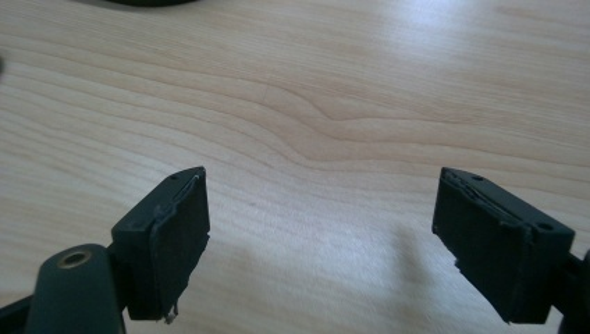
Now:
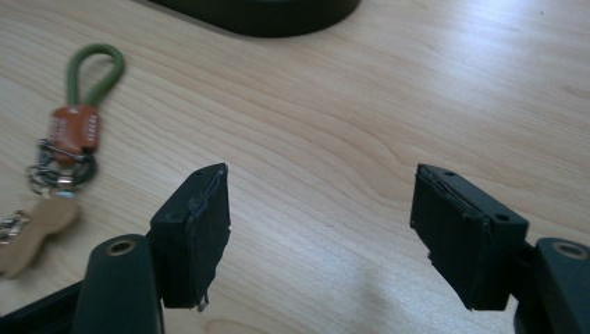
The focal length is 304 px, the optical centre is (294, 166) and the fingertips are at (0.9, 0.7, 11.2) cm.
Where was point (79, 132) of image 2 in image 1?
out of view
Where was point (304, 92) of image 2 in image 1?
[214, 59]
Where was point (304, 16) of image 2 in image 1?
out of view
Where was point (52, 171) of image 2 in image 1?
out of view
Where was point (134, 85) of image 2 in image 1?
[15, 84]
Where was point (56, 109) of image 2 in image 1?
out of view
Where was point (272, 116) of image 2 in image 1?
[179, 92]
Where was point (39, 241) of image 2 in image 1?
out of view
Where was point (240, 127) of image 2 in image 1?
[143, 110]
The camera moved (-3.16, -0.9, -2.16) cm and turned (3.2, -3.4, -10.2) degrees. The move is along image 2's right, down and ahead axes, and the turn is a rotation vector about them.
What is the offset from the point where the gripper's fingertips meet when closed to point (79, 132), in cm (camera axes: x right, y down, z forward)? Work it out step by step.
In image 1: out of view, so can't triangulate
Estimated depth ≈ 17.9 cm
Right of the camera = (x - centre x) · depth / focal length = (79 - 294) · 17.9 / 304 = -12.7 cm
Down from the camera = (y - centre y) · depth / focal length = (132 - 166) · 17.9 / 304 = -2.0 cm
Offset = (right, down, depth) - fingertips = (-12.7, -2.0, 17.9) - (0.9, 0.7, 11.2) = (-13.6, -2.7, 6.7) cm
Between the fingers? no
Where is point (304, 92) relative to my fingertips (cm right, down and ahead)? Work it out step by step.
In image 1: (214, 59)
Lens distortion: small
Without the rotation = (214, 59) rotated by (-3.2, 3.4, 10.2) degrees = (252, 68)
Disparity in x = 252 - 304 = -52 px
Pixels from centre = 252 - 294 = -42 px
Depth = (focal length · move right - pixels from centre · move ahead) / disparity = (304 · (-3.16) - (-42) · (-2.16)) / (-52) = (-960.64 - 90.72) / (-52) = -1051.36 / (-52) = 20.2 cm
Right of the camera = (x - centre x) · depth / focal length = (304 - 294) · 20.2 / 304 = 0.7 cm
Down from the camera = (y - centre y) · depth / focal length = (92 - 166) · 20.2 / 304 = -4.9 cm
Offset = (right, down, depth) - fingertips = (0.7, -4.9, 20.2) - (0.9, 0.7, 11.2) = (-0.2, -5.6, 9.0) cm
Between the fingers? no
